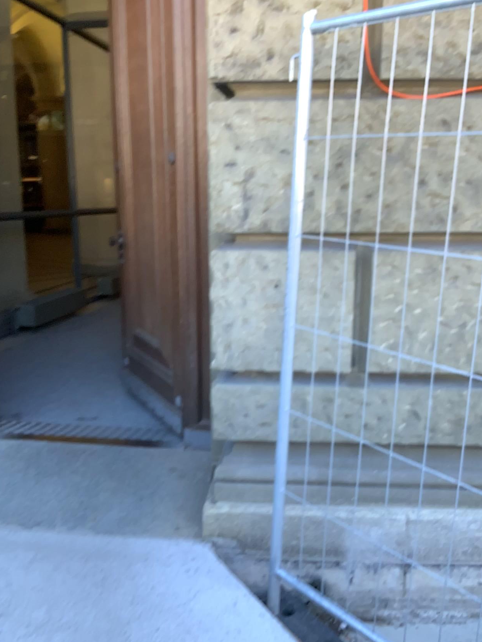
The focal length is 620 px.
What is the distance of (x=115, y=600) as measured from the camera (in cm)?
210

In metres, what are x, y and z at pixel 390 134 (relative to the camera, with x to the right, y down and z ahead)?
(0.49, -0.62, 2.05)

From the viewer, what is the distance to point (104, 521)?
2.55m

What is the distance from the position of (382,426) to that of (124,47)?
8.86 feet

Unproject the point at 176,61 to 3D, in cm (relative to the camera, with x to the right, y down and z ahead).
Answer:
(-30, -122, 292)

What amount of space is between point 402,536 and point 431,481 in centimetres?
25

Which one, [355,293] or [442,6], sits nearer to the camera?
[442,6]

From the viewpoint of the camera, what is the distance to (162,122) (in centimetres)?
315

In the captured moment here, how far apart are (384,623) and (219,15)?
2224 mm

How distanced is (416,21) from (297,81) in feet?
1.75

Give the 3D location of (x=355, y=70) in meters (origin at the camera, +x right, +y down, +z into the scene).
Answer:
(0.38, -0.84, 2.07)

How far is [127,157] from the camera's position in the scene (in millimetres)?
3778

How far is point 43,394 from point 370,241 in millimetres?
2849

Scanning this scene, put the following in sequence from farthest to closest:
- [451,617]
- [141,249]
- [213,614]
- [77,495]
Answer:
1. [141,249]
2. [77,495]
3. [451,617]
4. [213,614]

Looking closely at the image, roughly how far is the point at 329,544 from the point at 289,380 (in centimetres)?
69

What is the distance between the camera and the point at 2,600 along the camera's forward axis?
2.10 m

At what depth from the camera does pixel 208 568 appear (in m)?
2.24

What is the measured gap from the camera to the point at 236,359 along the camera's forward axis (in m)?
2.31

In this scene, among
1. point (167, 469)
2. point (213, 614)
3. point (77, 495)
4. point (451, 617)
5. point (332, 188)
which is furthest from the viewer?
point (167, 469)

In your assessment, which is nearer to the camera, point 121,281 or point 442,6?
point 442,6

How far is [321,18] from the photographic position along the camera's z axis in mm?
2018

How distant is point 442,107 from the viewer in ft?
6.79

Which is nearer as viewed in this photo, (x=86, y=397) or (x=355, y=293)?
(x=355, y=293)
